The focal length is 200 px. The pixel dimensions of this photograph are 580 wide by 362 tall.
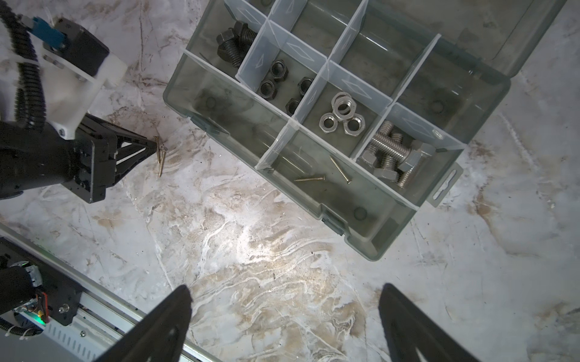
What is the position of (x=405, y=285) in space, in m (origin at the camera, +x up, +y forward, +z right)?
(-0.121, 0.247, 0.145)

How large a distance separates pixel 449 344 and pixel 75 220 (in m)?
0.49

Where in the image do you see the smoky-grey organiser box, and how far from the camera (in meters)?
[370, 239], 0.242 meters

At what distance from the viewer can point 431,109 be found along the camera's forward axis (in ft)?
0.76

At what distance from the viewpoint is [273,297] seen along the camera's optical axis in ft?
0.92

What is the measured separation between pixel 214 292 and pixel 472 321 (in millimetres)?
326

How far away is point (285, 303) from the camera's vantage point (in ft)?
0.91

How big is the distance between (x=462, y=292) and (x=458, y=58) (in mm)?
237

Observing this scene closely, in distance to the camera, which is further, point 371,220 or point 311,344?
point 311,344

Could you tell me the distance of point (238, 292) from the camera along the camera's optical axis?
0.29m

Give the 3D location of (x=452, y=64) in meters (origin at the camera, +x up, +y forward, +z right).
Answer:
(0.108, 0.201, 0.164)

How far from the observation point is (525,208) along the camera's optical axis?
0.22 metres

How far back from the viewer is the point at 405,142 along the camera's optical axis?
0.23 meters

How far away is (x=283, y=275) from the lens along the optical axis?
27.5 cm

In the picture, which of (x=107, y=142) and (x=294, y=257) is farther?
(x=294, y=257)

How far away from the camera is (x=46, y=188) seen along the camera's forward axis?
1.140ft

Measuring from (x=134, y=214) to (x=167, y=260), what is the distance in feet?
0.28

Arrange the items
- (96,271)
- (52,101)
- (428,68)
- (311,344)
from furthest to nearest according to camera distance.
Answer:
1. (96,271)
2. (311,344)
3. (428,68)
4. (52,101)
